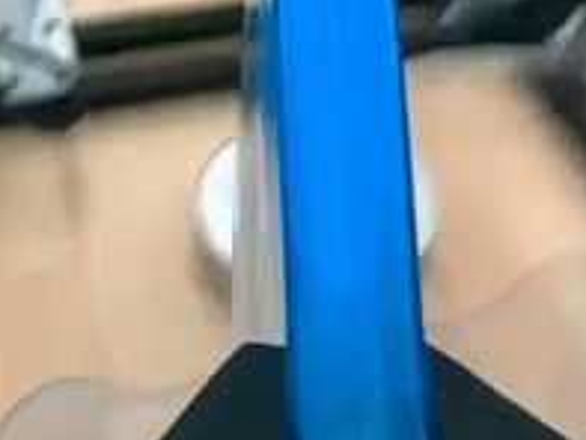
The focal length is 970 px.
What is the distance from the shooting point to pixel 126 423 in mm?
443

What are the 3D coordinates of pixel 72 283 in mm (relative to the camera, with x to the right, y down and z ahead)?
(-116, 33, 498)

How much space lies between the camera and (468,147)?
596 millimetres

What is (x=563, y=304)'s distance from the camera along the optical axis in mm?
514

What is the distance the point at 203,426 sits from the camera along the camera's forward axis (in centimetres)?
7.9

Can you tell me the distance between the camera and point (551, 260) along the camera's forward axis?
1.755 ft

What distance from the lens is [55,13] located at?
0.614 metres

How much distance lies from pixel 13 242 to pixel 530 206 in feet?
0.960

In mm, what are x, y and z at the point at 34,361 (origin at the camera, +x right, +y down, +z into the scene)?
(-126, 69, 462)

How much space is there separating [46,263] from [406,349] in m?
0.446

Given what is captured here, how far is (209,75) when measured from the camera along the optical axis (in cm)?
60.7

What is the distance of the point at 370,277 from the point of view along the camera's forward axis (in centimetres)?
8.5

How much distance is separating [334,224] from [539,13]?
0.603 m

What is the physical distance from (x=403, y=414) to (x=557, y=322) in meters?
0.442

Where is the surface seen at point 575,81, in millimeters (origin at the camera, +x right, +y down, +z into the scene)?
(178, -88, 620)

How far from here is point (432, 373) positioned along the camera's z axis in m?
0.092
